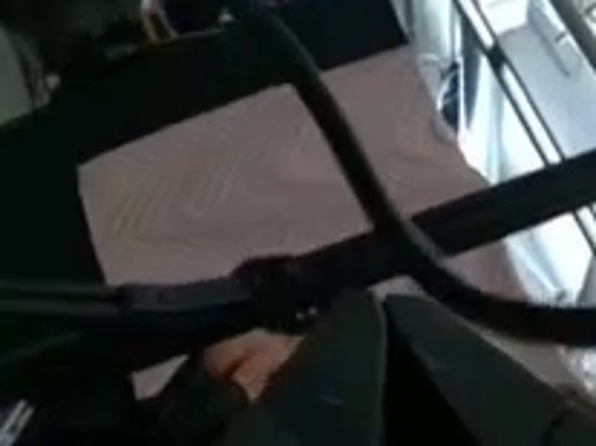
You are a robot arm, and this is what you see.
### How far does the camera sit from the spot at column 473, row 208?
1.9 feet.

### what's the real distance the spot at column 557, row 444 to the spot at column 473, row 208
1.7 feet.

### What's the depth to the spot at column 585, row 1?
14.1 feet.

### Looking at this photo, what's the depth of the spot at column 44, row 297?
1.6 feet.

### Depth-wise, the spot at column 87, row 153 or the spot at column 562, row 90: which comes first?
The spot at column 87, row 153.

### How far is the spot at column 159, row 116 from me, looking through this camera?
10.3 feet.

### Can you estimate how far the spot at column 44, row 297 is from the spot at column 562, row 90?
14.8 feet.

